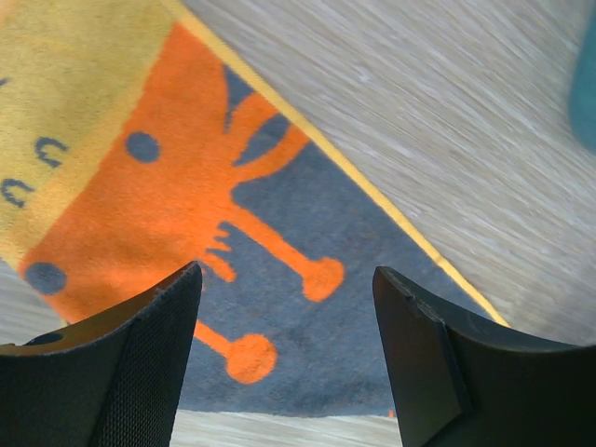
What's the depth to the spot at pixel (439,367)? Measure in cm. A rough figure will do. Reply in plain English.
The depth is 8cm.
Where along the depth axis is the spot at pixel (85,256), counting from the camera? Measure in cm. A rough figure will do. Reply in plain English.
I'd say 23cm.
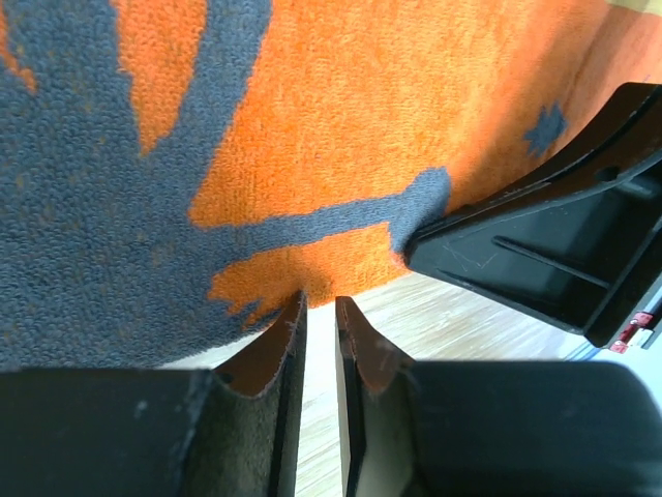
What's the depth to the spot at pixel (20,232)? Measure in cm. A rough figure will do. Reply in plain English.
The depth is 8cm.
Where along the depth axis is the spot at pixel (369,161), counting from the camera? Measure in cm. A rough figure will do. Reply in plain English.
I'd say 14cm.
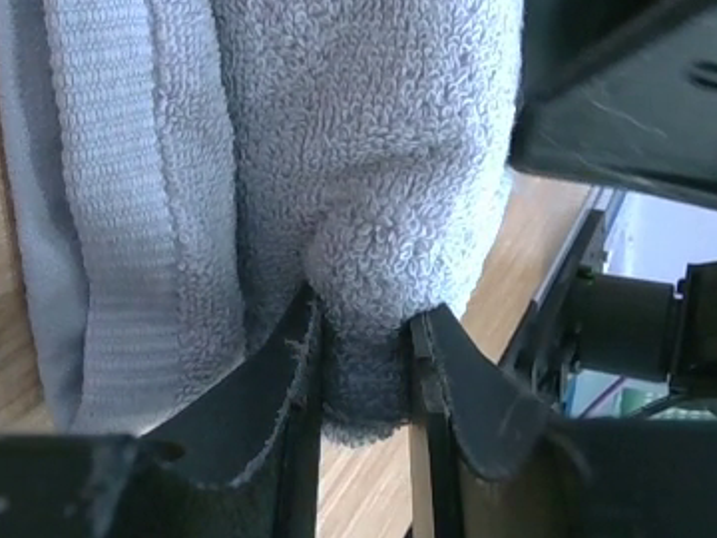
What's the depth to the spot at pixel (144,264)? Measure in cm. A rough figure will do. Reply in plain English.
The depth is 13cm.
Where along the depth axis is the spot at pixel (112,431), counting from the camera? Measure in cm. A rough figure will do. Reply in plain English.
I'd say 14cm.
